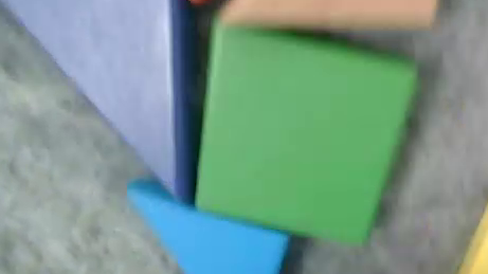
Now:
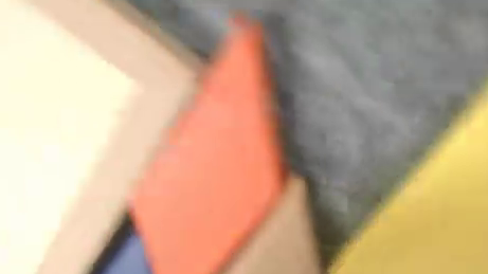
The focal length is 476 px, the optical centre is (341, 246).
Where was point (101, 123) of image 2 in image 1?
out of view
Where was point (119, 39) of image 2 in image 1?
out of view
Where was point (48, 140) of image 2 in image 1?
out of view
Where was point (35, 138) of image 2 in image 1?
out of view
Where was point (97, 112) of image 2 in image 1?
out of view
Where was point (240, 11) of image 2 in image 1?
out of view
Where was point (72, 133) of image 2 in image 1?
out of view
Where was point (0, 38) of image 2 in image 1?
out of view
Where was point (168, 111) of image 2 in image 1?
out of view
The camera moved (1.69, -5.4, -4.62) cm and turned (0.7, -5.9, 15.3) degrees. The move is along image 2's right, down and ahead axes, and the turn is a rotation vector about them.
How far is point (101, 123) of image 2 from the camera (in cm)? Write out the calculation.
In image 1: out of view, so can't triangulate
Estimated depth ≈ 11.1 cm
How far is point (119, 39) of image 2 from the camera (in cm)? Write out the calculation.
In image 1: out of view, so can't triangulate
Estimated depth ≈ 10.1 cm
